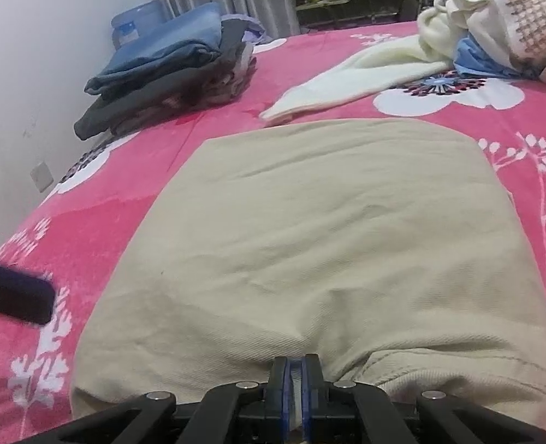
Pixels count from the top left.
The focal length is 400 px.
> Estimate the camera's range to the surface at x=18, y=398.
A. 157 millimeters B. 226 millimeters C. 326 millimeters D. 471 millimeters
B
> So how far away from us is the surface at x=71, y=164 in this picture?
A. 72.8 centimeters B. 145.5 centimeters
B
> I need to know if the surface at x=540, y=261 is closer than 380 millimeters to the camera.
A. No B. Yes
B
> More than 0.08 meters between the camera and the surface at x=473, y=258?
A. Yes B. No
A
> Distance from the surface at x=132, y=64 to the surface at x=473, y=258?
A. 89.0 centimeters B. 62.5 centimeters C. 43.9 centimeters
B
